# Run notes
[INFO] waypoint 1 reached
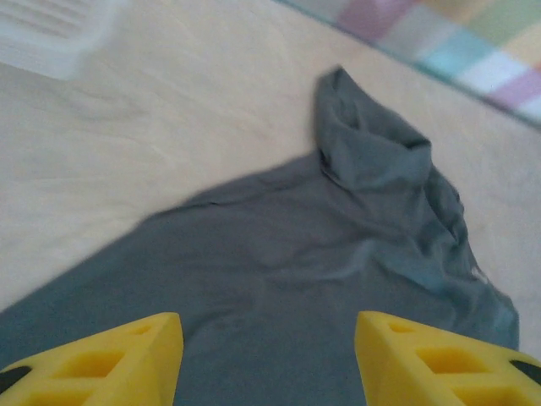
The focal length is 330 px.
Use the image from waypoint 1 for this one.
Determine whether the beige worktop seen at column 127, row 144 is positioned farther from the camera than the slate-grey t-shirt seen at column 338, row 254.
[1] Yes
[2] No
[2]
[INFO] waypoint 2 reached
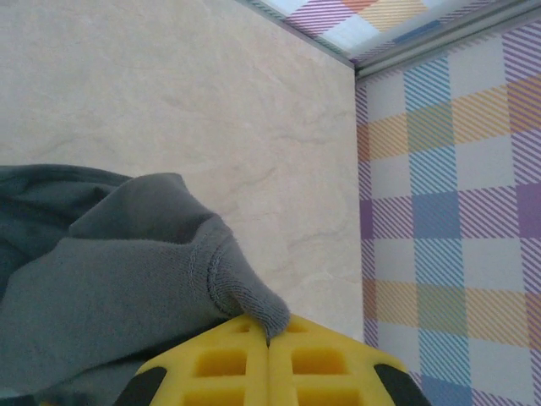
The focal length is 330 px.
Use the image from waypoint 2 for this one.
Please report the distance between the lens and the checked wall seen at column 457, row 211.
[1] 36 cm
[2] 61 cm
[2]
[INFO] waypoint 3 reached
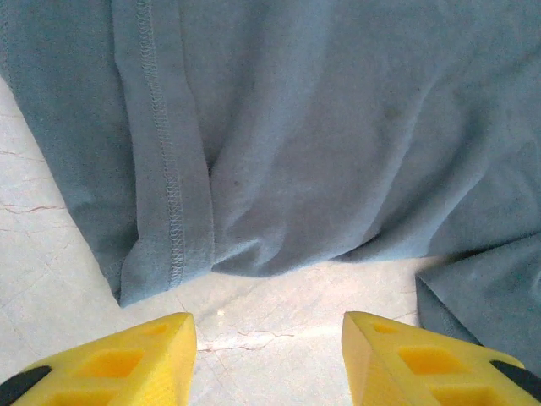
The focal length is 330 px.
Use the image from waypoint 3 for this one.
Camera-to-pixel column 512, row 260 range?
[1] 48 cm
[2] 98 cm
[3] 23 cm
[3]
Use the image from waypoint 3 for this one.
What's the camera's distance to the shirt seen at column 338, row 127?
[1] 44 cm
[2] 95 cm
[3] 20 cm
[3]
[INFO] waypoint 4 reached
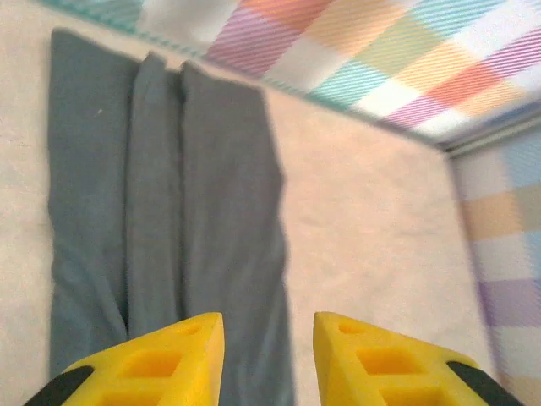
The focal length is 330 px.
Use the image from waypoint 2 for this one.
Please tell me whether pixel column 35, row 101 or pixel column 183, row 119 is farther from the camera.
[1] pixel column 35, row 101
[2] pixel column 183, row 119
[2]
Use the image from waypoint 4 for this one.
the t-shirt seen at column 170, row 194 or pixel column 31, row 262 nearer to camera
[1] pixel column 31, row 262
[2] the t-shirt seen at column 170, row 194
[1]
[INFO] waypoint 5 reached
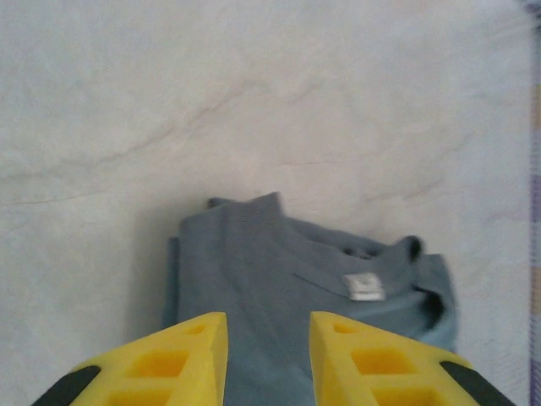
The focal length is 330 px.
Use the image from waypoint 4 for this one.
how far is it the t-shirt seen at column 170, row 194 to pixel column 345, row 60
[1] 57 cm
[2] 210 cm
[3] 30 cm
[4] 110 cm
[3]
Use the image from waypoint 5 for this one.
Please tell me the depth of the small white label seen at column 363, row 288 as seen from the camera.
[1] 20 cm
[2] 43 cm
[1]
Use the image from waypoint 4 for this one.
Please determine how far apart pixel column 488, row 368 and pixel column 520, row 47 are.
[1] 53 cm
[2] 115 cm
[1]
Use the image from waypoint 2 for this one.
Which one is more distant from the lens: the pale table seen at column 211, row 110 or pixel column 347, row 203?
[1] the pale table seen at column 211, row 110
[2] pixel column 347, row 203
[2]
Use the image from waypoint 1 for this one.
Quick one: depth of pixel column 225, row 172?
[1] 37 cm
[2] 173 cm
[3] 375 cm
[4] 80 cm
[1]
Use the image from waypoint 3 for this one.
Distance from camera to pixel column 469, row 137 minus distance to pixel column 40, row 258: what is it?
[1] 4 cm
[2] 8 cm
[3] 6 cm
[2]
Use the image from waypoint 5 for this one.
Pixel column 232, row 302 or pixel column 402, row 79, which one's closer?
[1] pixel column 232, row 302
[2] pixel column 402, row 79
[1]
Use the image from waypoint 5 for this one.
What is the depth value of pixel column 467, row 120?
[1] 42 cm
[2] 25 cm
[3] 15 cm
[1]
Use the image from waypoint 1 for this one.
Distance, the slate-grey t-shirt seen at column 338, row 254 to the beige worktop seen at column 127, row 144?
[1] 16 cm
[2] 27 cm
[2]
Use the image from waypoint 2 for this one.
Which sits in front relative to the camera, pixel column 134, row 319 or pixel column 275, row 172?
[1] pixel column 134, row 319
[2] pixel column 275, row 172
[1]
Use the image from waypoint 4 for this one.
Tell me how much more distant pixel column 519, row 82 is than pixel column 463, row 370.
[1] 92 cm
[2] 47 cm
[2]
